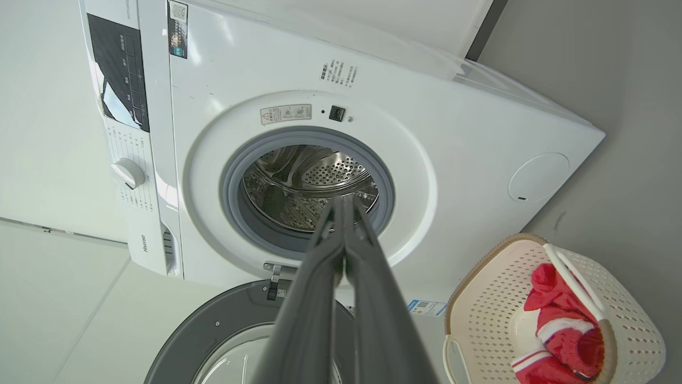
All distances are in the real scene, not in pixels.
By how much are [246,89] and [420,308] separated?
70.1 centimetres

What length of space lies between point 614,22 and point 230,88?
722 millimetres

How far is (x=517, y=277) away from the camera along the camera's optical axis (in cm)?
53.4

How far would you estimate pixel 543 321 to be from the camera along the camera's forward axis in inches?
17.94

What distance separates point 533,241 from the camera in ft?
1.413

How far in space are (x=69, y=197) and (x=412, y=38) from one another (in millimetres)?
1668

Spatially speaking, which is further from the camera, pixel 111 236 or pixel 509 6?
pixel 111 236

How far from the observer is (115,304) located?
3.770ft

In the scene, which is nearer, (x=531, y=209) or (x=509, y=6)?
(x=531, y=209)

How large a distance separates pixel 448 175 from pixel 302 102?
0.931 ft

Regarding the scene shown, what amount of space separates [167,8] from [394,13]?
28.21 inches

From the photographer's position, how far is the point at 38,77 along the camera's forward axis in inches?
37.06

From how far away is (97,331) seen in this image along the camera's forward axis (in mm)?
1048

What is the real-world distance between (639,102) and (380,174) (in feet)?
1.490

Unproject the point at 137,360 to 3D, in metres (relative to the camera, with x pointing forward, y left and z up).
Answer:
(1.008, 0.773, -0.641)

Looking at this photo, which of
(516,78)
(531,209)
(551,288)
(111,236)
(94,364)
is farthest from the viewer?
(111,236)

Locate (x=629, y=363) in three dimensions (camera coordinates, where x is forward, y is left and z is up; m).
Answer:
(0.302, -0.337, -0.201)

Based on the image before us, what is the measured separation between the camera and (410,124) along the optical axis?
0.433m

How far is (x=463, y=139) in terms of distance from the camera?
0.453 m

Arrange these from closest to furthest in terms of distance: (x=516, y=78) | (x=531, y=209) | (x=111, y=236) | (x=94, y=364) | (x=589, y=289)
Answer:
(x=589, y=289) → (x=531, y=209) → (x=516, y=78) → (x=94, y=364) → (x=111, y=236)

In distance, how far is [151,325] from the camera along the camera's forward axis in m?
1.113

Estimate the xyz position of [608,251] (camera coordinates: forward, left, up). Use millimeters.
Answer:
(447, -448, -99)

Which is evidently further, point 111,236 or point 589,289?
point 111,236
